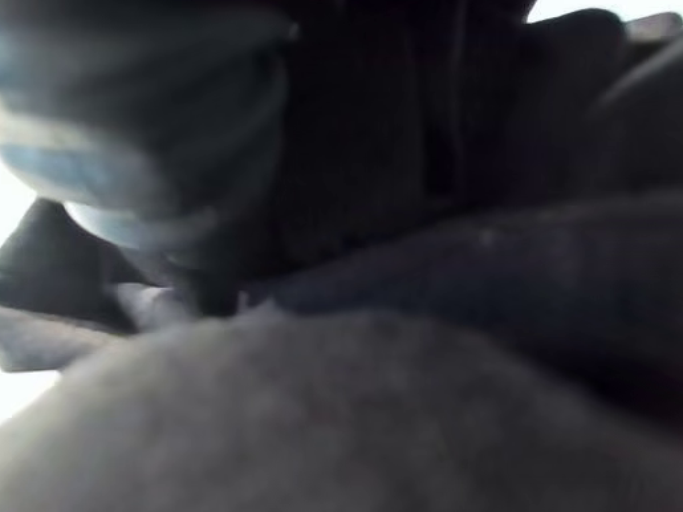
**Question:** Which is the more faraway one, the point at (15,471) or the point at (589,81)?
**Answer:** The point at (589,81)

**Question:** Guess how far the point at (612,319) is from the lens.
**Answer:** 7.0 centimeters

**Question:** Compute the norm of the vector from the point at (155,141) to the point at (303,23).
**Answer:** 3.1 centimeters

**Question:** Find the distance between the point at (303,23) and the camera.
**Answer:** 7.2 centimeters

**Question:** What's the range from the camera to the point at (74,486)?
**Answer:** 5.9 centimeters

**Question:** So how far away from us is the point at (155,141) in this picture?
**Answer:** 6.8 centimeters

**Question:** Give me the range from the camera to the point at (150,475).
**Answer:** 6.0 centimeters

